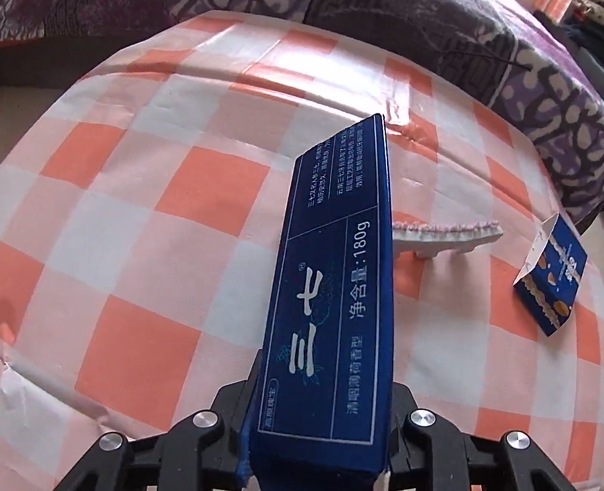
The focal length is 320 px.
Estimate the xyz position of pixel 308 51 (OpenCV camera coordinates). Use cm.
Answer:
(0.5, -19.6, 28.0)

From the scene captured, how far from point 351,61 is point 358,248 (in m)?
0.270

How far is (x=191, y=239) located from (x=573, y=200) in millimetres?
504

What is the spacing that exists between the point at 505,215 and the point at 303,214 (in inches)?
7.71

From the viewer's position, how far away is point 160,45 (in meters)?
0.251

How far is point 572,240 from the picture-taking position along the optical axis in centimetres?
21.5

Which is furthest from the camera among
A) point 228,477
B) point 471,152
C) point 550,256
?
point 471,152

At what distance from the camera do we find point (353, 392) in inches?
2.81

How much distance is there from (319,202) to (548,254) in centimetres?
20.4

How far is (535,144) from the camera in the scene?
341 mm

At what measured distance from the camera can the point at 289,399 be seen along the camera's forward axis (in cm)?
8.1

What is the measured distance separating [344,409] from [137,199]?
16.9cm

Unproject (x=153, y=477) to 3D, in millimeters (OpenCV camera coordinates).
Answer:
(-39, 58, 60)

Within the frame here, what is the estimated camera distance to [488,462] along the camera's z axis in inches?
2.27

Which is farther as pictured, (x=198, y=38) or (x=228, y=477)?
(x=198, y=38)

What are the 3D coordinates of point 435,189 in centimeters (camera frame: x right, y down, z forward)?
(9.6, -4.3, 21.7)

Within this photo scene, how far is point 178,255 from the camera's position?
16.6 centimetres

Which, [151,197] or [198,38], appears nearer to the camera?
[151,197]

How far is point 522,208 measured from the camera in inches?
9.40

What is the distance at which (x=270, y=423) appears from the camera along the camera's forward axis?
7.9 cm

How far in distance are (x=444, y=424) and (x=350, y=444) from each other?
1.06 inches

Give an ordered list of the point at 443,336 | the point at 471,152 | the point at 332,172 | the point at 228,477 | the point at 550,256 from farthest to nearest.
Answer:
the point at 471,152
the point at 550,256
the point at 443,336
the point at 332,172
the point at 228,477

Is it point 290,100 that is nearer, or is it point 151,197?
point 151,197
